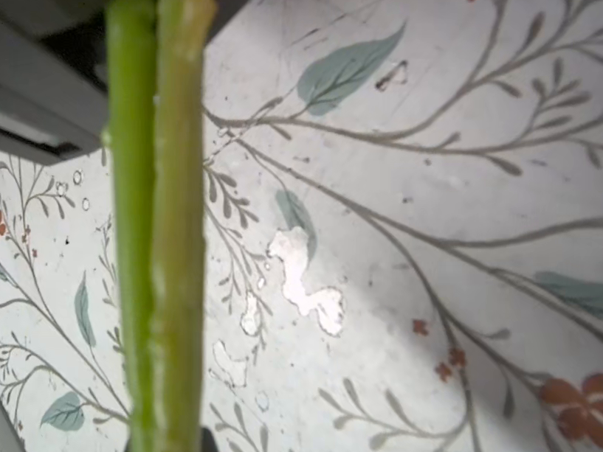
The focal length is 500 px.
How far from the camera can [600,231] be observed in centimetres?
12.2

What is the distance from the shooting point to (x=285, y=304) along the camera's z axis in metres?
0.15

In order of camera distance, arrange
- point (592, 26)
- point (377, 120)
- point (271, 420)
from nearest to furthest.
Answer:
point (592, 26)
point (377, 120)
point (271, 420)

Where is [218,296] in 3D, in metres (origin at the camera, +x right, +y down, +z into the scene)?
(-0.029, 0.022, 0.166)

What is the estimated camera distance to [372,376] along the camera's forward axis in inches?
5.72

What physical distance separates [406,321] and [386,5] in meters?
0.08

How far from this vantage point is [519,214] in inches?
5.02

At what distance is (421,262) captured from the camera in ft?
0.45

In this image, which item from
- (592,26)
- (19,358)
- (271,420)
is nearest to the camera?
(592,26)

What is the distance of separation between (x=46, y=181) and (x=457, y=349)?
171mm

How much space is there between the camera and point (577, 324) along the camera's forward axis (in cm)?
12.5

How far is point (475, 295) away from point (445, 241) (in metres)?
0.01

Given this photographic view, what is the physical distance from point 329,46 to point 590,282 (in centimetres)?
7.9

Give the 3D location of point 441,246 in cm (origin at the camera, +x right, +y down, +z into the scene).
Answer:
(3.2, 0.4, 13.5)

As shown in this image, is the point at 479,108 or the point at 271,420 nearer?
the point at 479,108

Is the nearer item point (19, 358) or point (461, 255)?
point (461, 255)

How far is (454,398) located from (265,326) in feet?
0.17

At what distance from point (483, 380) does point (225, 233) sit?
0.08 m

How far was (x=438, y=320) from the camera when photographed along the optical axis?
137mm

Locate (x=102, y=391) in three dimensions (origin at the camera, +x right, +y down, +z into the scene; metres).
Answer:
(-0.082, 0.064, 0.195)

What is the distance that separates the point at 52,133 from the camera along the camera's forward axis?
7.5 cm

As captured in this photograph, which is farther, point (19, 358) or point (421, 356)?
point (19, 358)

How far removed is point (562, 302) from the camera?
12.6 centimetres
